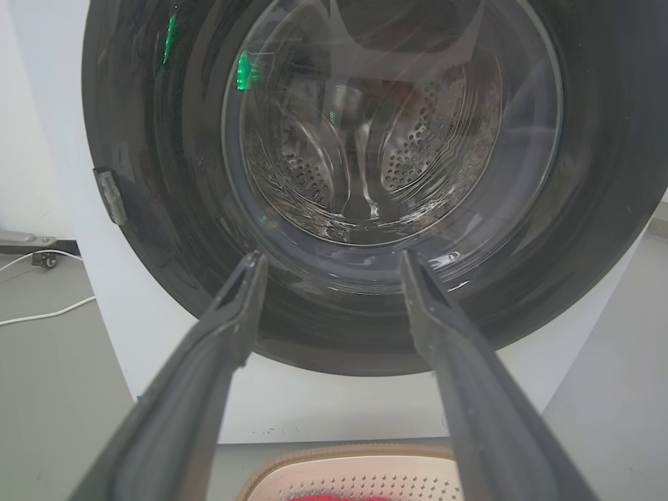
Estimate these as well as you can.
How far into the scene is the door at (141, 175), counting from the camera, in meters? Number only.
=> 0.281
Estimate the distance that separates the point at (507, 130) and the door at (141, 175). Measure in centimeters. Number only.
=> 34.3
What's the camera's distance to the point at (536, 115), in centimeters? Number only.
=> 30.8
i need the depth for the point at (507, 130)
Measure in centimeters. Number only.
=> 33.5
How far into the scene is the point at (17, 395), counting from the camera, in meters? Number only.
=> 0.625
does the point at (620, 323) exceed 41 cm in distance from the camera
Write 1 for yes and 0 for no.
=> 1
